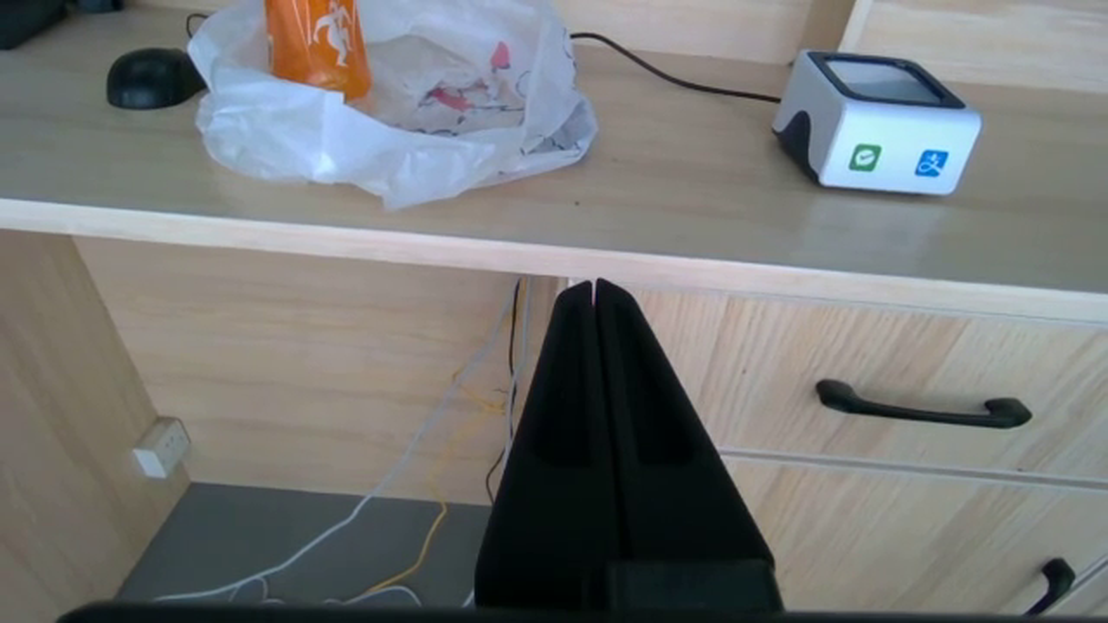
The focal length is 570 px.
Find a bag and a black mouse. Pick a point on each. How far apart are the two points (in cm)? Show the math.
Bag: at (475, 118), depth ≈ 43.1 cm
Black mouse: at (156, 80), depth ≈ 40.7 cm
Gap across the image ≈ 22.9 cm
Depth gap = 43.1 - 40.7 = 2.4 cm
Distance = √(gap across the image² + depth gap²) = √(22.9² + 2.4²) = 23.0 cm
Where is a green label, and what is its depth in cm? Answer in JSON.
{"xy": [868, 153], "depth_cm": 35.8}
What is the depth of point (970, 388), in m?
0.338
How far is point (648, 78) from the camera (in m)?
0.522
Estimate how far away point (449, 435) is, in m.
1.049
